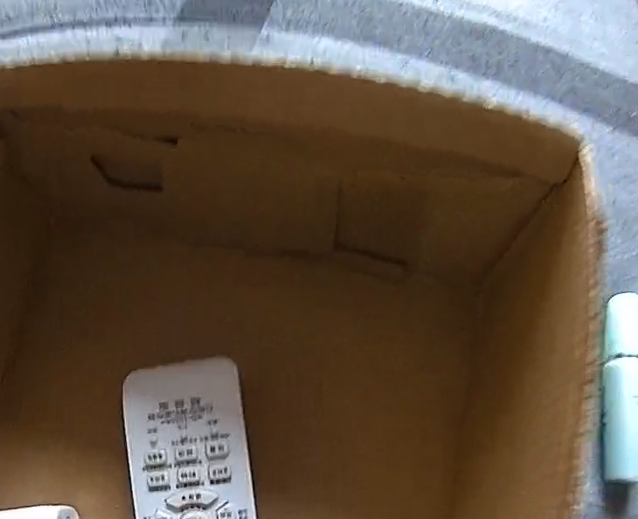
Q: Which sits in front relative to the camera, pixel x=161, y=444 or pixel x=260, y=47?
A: pixel x=161, y=444
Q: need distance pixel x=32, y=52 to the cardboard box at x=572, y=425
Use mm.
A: 358 millimetres
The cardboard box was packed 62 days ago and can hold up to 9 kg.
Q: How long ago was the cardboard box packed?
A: 62 days ago
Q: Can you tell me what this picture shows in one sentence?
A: An open cardboard box sits on a grey patterned surface with a white remote control inside, part of another white object at the lower left, and a pale turquoise cylindrical item outside on the right.
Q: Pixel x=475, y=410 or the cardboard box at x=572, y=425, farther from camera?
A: pixel x=475, y=410
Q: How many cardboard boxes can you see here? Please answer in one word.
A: One
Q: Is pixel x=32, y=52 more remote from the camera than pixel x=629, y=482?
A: yep
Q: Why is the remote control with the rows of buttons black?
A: It isn't black; the remote control is white.
